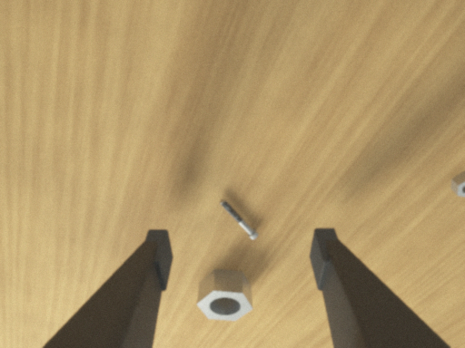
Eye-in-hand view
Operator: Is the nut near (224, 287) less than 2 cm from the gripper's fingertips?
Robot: No
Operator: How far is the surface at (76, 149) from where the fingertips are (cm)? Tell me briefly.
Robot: Around 7.8 cm to the surface at (76, 149).
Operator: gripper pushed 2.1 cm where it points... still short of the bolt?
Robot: No
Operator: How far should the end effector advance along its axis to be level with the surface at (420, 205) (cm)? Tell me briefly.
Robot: 1.3 cm along the approach axis.
